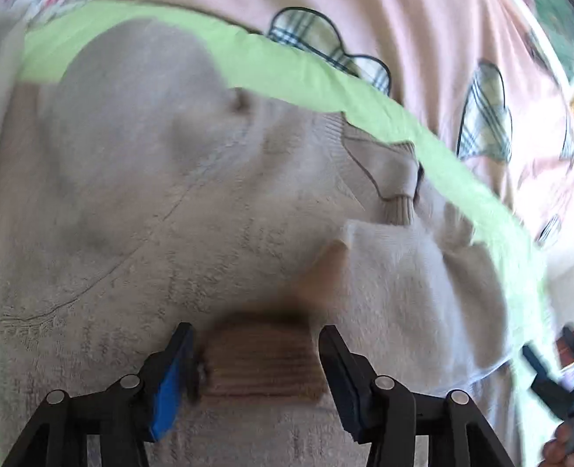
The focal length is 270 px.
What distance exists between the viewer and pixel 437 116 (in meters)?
0.372

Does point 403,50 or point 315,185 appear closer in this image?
point 315,185

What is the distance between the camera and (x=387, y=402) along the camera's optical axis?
0.065 m

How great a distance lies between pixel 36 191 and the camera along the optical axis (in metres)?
0.084

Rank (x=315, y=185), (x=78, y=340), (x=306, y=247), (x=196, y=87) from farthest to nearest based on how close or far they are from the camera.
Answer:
(x=315, y=185)
(x=306, y=247)
(x=196, y=87)
(x=78, y=340)

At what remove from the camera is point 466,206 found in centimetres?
38.1

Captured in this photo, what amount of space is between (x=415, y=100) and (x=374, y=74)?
0.273ft

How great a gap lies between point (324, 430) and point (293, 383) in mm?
36

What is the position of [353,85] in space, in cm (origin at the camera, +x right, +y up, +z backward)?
(9.2, 19.7, -31.6)

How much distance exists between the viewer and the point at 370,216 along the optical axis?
0.699 feet

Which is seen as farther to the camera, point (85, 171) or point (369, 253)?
point (369, 253)

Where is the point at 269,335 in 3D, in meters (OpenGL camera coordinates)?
(-0.008, -0.047, -0.118)

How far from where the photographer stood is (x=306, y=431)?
106 mm

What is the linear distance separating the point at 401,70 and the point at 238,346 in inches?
15.79

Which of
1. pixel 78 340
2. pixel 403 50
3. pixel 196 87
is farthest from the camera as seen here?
pixel 403 50

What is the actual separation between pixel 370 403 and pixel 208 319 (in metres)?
0.077

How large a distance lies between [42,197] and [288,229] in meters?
0.135

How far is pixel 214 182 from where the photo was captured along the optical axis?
0.147m

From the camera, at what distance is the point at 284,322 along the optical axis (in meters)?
0.127

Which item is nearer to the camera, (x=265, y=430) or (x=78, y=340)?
(x=78, y=340)

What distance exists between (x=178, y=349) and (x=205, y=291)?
0.036m

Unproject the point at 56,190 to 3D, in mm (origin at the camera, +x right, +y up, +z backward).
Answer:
(-95, 21, -82)

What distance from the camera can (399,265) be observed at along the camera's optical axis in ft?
0.569
